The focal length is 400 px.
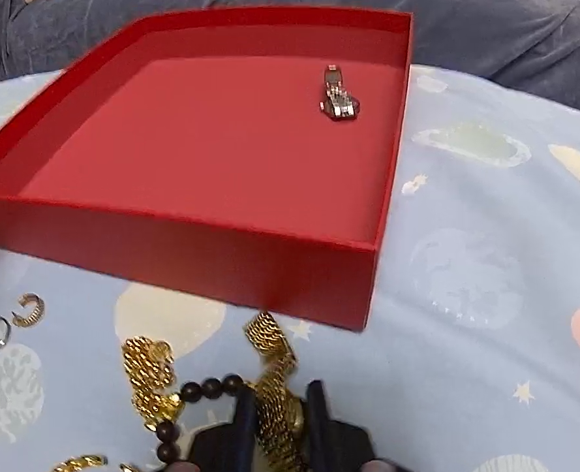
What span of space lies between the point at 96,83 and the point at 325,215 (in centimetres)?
23.0

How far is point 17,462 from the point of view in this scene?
11.8cm

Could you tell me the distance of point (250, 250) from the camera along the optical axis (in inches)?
5.15

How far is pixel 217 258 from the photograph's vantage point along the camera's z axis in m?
0.14

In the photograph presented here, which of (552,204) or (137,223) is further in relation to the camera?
(552,204)

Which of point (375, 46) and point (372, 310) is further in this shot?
point (375, 46)

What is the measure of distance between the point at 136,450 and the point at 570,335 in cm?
18.5

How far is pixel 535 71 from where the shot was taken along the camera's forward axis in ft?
1.97

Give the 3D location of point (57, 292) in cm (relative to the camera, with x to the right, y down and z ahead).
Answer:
(-11.6, 2.5, 17.6)

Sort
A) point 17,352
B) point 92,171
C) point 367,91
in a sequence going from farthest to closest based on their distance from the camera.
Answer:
point 367,91, point 92,171, point 17,352

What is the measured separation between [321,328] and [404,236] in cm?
6.1

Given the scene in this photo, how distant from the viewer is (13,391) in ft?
0.46

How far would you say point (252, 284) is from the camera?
0.15 meters

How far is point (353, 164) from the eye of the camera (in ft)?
0.71

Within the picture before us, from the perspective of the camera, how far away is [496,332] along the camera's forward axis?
0.15 metres

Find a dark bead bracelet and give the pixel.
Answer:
(173, 420)

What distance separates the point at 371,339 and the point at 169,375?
0.08 metres

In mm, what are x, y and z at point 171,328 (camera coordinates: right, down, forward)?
(-49, 38, 159)

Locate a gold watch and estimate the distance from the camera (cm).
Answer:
(278,427), 12.2 cm
